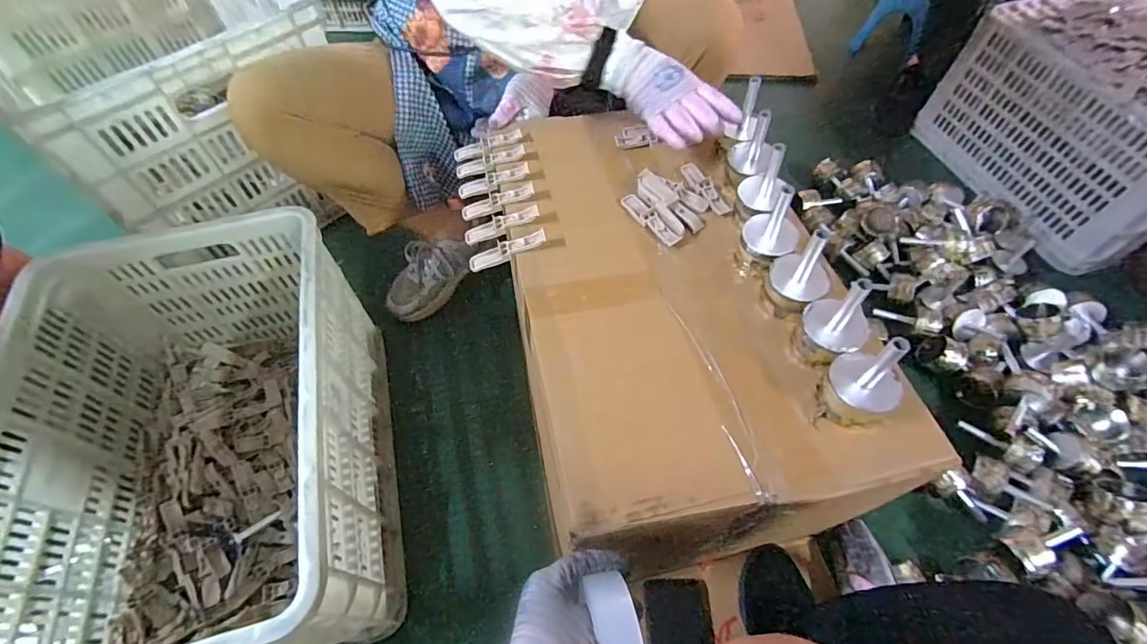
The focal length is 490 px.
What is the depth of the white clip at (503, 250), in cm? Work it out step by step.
Opposite edges: (469, 265), (546, 235)
Real size: about 10.0 cm
Size in pixels = sqrt((546 - 469)^2 + (265 - 235)^2) = 83 px
Distance from the camera = focal length * real size / size in pixels = 490 * 10.0 / 83 = 59.0 cm
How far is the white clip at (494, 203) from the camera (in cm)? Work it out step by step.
Opposite edges: (462, 217), (534, 186)
Real size: about 10.1 cm
Size in pixels = sqrt((534 - 462)^2 + (217 - 186)^2) = 78 px
Distance from the camera = focal length * real size / size in pixels = 490 * 10.1 / 78 = 63.4 cm
